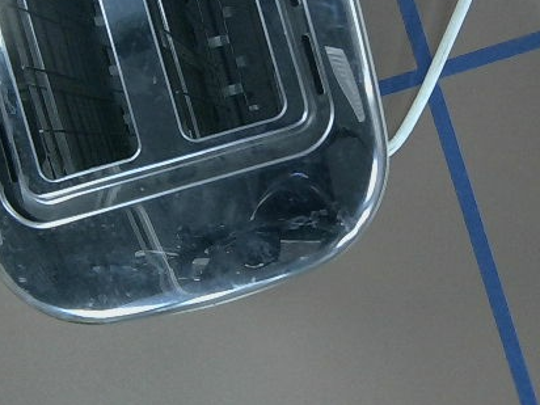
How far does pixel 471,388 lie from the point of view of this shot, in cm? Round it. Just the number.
40
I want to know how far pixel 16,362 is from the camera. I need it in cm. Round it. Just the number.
42
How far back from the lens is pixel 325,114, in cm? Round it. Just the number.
21
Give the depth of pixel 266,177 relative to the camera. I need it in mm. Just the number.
207
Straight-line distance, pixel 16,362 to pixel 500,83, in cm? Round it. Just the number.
37
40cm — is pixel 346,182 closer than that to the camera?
yes
